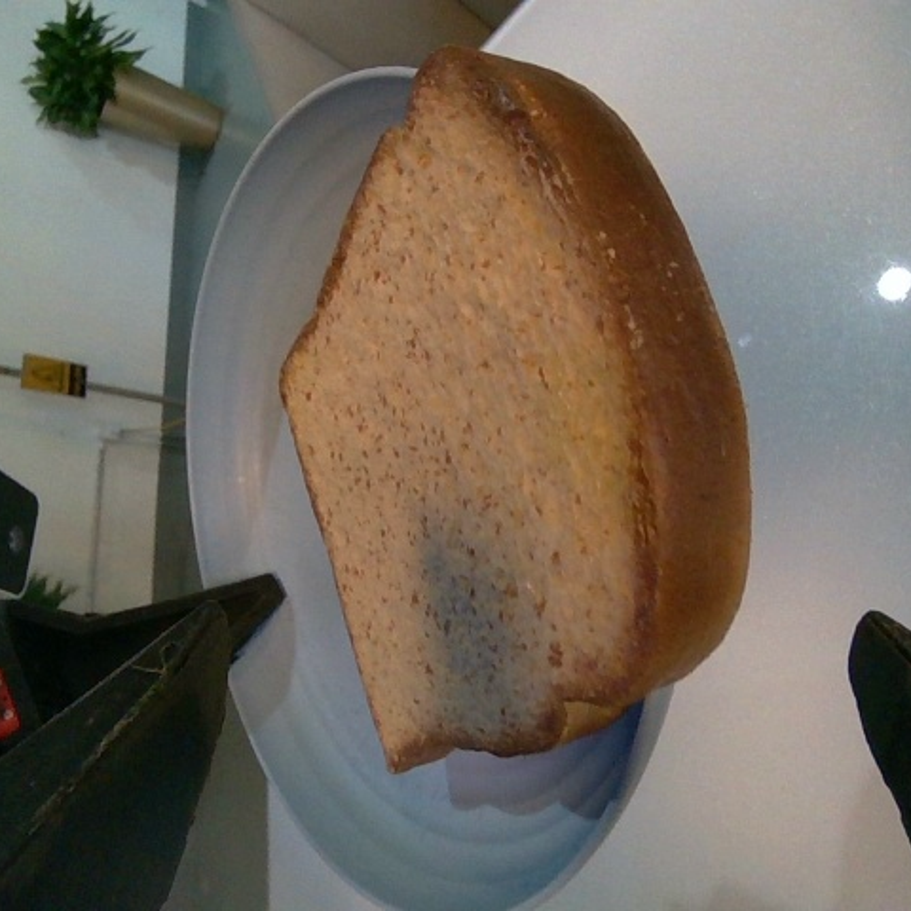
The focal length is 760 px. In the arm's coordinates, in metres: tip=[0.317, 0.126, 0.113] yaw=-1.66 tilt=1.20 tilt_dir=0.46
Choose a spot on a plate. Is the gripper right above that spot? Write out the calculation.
Plate: pixel (473, 830)
Going straight down, the gripper lands at: (558, 636)
Error right in the picture: about -0.082 m
Error up in the picture: about -0.029 m
Picture right, in the arm's axes = (cos(yaw), sin(yaw)) = (cos(-1.66), sin(-1.66)) = (-0.089, -0.996)
Picture up, in the arm's axes = (-sin(yaw), cos(yaw)) = (0.996, -0.089)
Move = error right * picture right + error up * picture up = -0.082 * (-0.089, -0.996) + (-0.029) * (0.996, -0.089) = (-0.022, 0.084) m
Goal = tip + move = (0.317, 0.126) + (-0.022, 0.084) = (0.295, 0.210) m
Length of the move = sqrt((-0.022)^2 + 0.084^2) = 0.087 m
Lined up (within 0.02 m)? 0.087 >= 0.02, so no
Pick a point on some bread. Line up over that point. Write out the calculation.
Bread: pixel (511, 393)
Going straight down, the gripper lands at: (558, 636)
Error right in the picture: about 0.003 m
Error up in the picture: about 0.032 m
Picture right, in the arm's axes = (cos(yaw), sin(yaw)) = (cos(-1.66), sin(-1.66)) = (-0.089, -0.996)
Picture up, in the arm's axes = (-sin(yaw), cos(yaw)) = (0.996, -0.089)
Move = error right * picture right + error up * picture up = 0.003 * (-0.089, -0.996) + 0.032 * (0.996, -0.089) = (0.032, -0.006) m
Goal = tip + move = (0.317, 0.126) + (0.032, -0.006) = (0.349, 0.120) m
Length of the move = sqrt(0.032^2 + (-0.006)^2) = 0.033 m
Lined up before moving (within 0.02 m)? 0.033 >= 0.02, so no
